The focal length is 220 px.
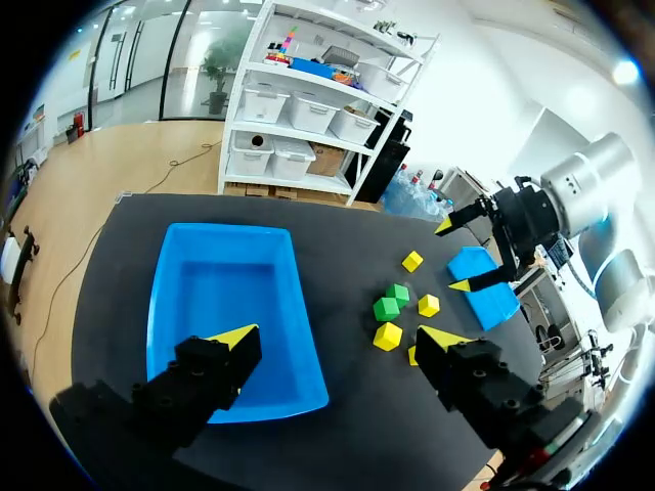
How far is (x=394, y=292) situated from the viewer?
364 millimetres

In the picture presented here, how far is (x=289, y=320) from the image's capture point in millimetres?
251

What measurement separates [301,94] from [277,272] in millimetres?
1514

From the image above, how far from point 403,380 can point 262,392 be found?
0.210 meters

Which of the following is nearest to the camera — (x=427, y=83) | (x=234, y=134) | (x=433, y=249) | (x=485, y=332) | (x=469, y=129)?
(x=485, y=332)

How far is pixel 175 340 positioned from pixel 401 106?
1.725 metres

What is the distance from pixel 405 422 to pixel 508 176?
134.59 inches

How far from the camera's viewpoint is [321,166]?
1687 mm

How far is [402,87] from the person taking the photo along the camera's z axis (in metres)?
1.155

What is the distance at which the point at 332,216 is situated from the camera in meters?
0.479

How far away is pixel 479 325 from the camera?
1.428 ft

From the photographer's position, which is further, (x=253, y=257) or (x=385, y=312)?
(x=385, y=312)

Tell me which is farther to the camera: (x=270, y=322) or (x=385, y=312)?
(x=385, y=312)

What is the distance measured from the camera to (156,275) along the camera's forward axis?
0.173 meters

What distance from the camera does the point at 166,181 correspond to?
4.076ft

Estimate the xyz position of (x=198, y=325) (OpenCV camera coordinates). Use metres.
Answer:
(-0.177, 0.096, 0.220)

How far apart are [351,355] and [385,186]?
196.1 centimetres

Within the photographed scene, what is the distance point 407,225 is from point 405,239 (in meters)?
0.073

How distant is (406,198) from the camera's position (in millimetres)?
1870

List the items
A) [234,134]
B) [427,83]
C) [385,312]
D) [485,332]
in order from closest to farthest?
1. [385,312]
2. [485,332]
3. [234,134]
4. [427,83]

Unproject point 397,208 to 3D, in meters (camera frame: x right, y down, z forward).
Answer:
(0.577, -0.403, 1.986)

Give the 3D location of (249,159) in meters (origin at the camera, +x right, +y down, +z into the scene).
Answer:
(-0.598, -0.619, 1.285)

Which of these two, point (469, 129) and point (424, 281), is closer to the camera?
point (424, 281)
